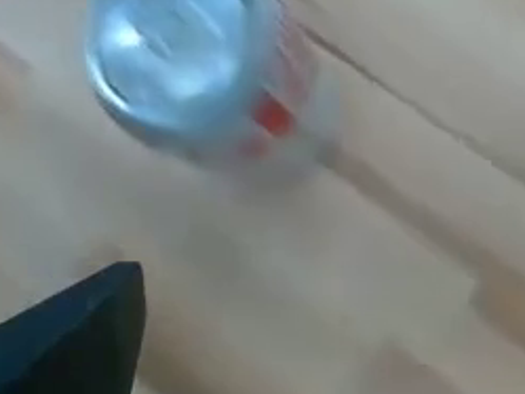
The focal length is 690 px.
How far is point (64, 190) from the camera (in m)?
0.336
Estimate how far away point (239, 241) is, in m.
0.318
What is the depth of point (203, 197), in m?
0.324
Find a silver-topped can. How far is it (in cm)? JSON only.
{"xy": [207, 76], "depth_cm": 19.7}
